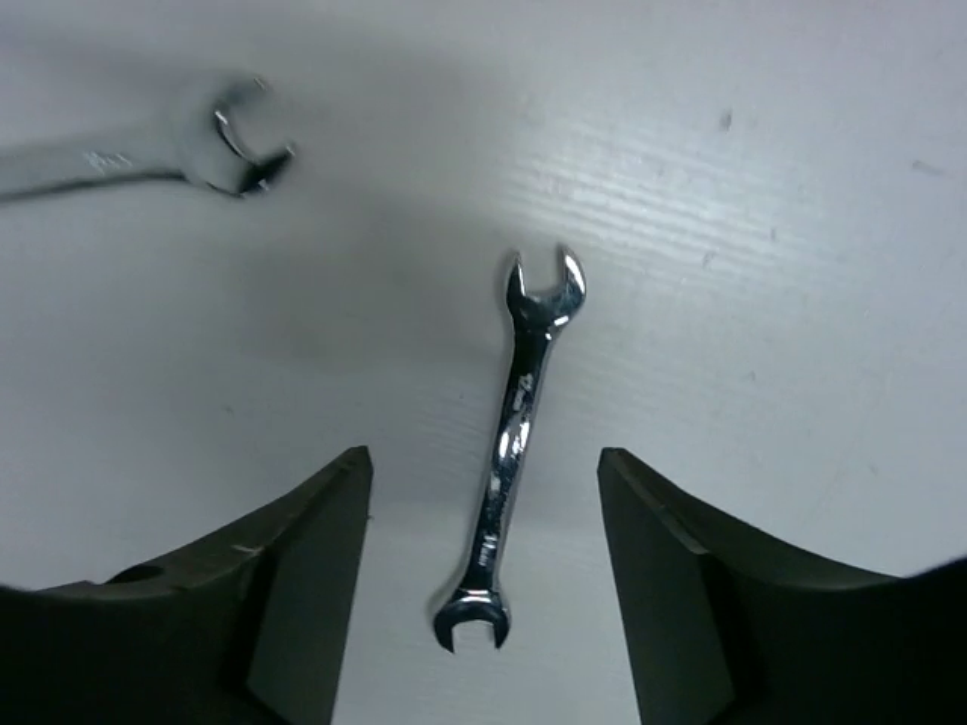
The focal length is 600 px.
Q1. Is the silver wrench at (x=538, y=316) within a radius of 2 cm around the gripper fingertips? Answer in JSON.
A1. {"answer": false}

